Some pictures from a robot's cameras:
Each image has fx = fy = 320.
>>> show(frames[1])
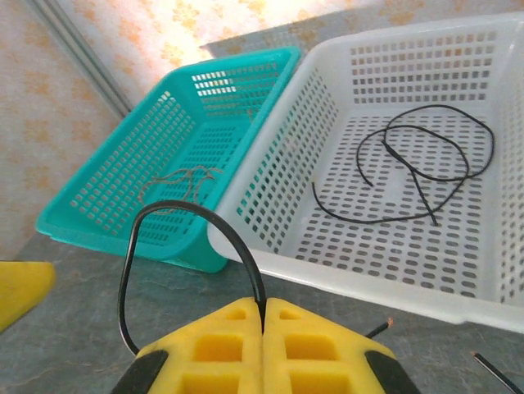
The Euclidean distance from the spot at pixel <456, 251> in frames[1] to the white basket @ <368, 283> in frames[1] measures 0.14 meters.
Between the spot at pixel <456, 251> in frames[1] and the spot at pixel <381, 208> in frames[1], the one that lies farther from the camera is the spot at pixel <381, 208> in frames[1].
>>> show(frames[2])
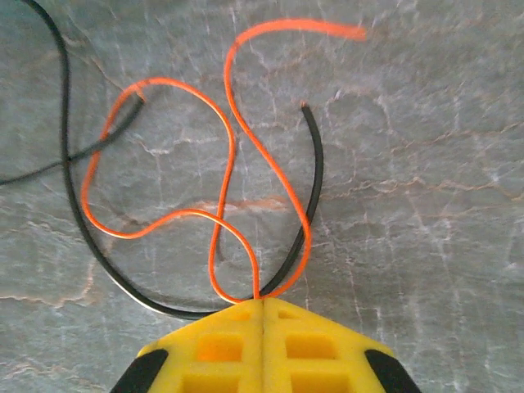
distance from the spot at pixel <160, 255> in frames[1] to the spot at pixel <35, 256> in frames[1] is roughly 0.38 meters
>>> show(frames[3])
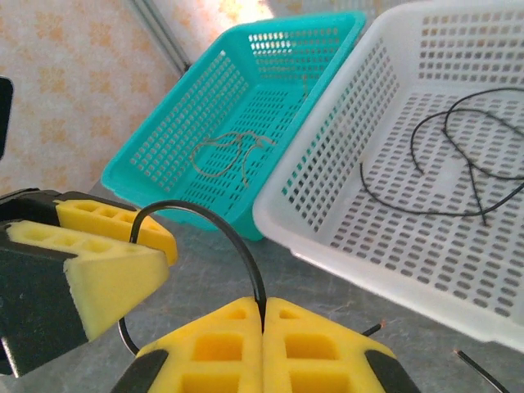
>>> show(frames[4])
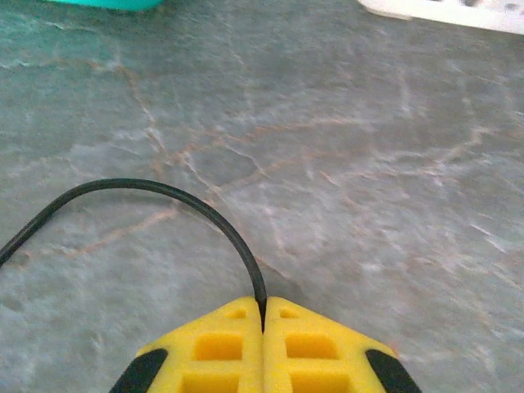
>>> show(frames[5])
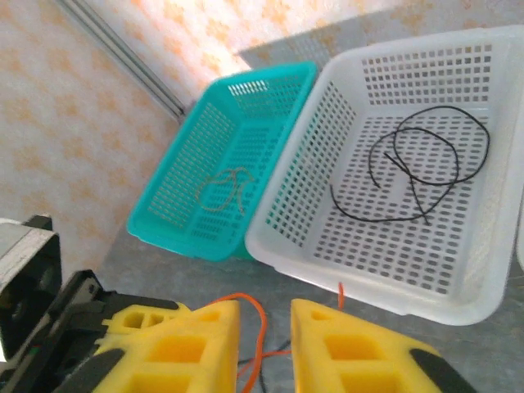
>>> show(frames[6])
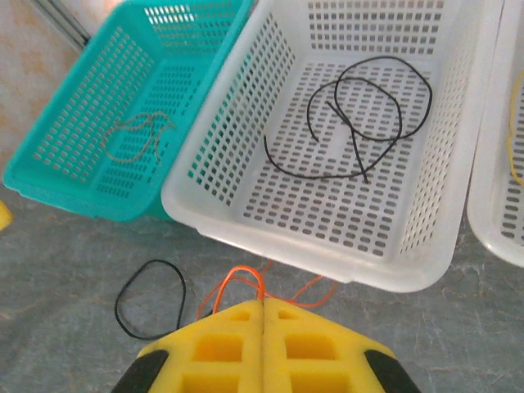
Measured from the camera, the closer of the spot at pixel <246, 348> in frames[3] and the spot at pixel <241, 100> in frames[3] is the spot at pixel <246, 348> in frames[3].
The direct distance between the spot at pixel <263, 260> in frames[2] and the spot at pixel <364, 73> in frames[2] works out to 0.08 meters.
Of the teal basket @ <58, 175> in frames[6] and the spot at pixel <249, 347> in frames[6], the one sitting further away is the teal basket @ <58, 175> in frames[6].
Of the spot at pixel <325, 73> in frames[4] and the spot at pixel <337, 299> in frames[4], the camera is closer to the spot at pixel <337, 299> in frames[4].
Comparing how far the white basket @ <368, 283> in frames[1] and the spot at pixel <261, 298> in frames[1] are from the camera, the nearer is the spot at pixel <261, 298> in frames[1].
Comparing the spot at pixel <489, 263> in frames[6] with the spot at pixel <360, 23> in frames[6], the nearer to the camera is the spot at pixel <489, 263> in frames[6].
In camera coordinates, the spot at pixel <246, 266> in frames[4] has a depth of 0.10 meters.
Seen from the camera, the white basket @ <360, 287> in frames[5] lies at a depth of 0.30 meters.
